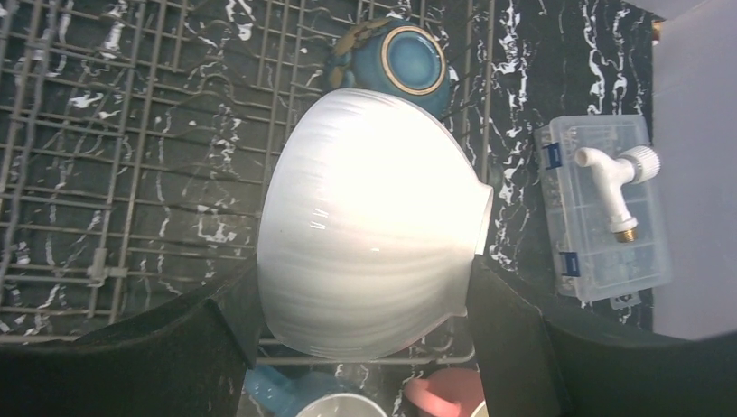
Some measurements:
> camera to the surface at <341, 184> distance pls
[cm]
12.3 centimeters from the camera.
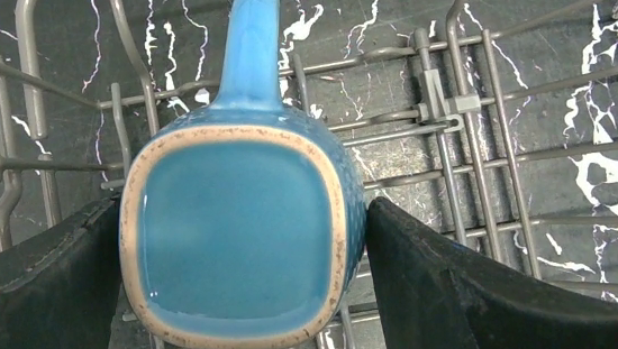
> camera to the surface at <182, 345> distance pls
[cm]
11.2 centimeters from the camera.
